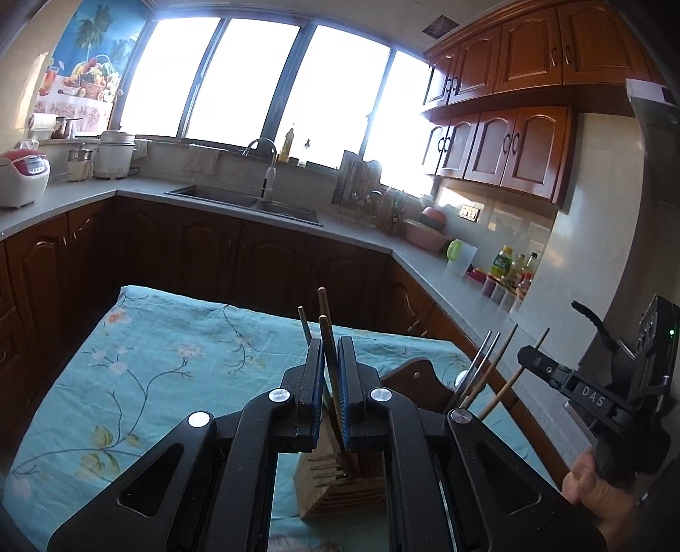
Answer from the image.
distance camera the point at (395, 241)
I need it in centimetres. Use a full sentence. Along the camera's viewing axis, the point at (395, 241) is 146.2 centimetres out.
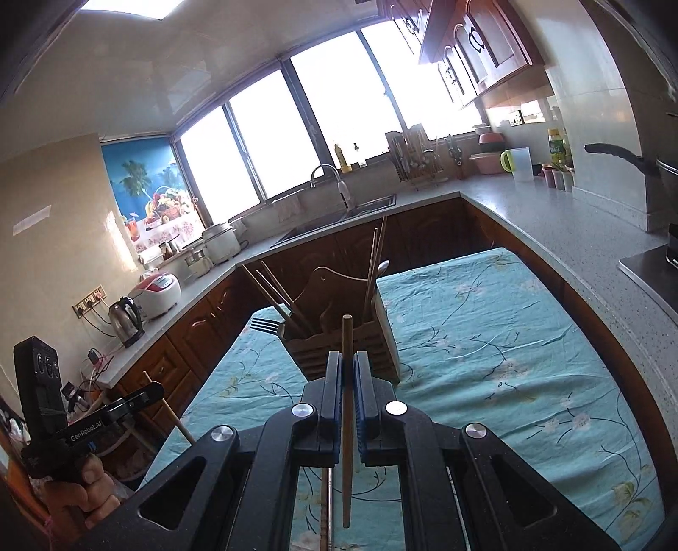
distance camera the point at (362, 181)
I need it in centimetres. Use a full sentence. Along the camera's viewing axis, the point at (362, 181) is 173.3 centimetres out.
